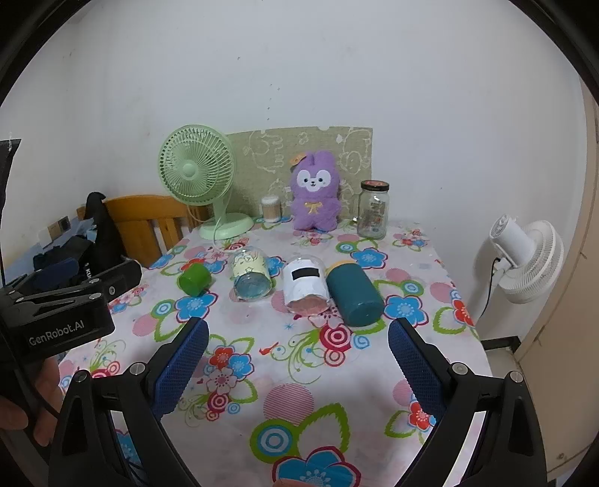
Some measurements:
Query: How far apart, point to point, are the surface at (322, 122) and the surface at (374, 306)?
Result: Just about 0.531 m.
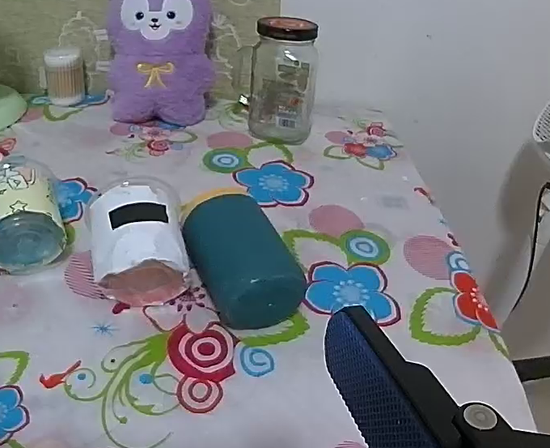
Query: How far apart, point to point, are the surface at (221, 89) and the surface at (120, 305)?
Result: Just about 0.434 m.
